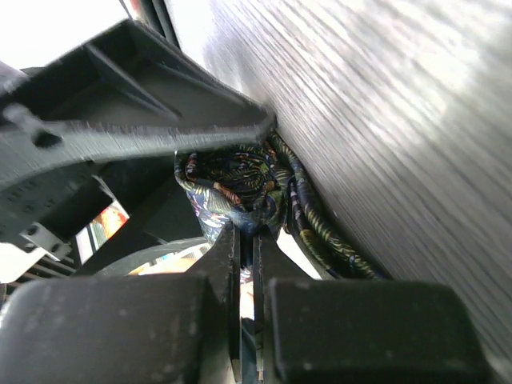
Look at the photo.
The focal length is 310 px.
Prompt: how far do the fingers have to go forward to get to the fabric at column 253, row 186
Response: Approx. 0.7 centimetres.

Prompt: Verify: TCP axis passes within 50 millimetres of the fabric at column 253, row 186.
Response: Yes.

